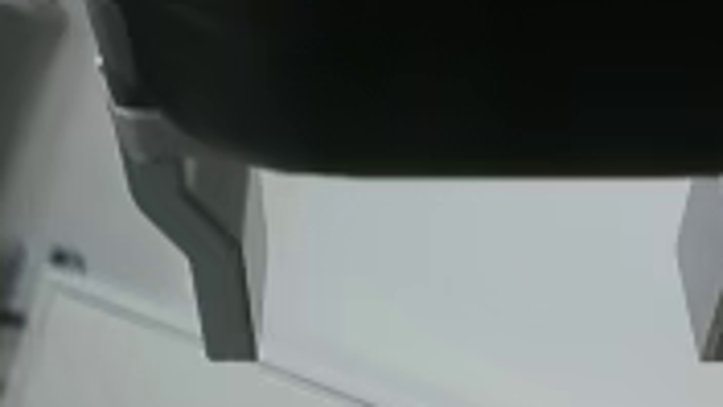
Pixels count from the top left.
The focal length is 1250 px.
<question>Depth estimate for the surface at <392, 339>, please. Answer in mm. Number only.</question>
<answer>1512</answer>
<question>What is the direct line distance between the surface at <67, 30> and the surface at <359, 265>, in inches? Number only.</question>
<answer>25.3</answer>
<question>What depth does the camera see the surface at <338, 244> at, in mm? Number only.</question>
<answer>1575</answer>
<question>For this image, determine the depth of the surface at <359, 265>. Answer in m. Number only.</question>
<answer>1.554</answer>
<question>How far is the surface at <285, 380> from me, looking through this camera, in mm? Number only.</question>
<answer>1341</answer>
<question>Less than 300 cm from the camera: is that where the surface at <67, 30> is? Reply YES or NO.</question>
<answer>YES.</answer>
